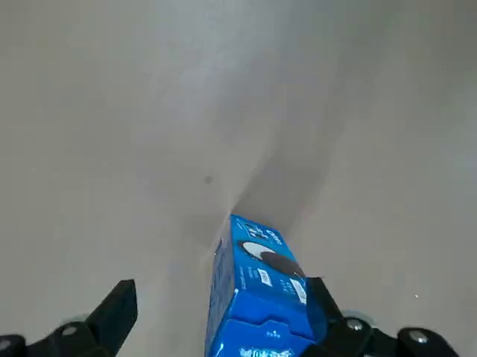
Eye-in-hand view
What move in the gripper's own frame would carry the fingertips to the packet at [260, 294]? Measure in cm. Leave out the unit. Count right and up and forward as positive.

(2.0, -1.1, 0.5)

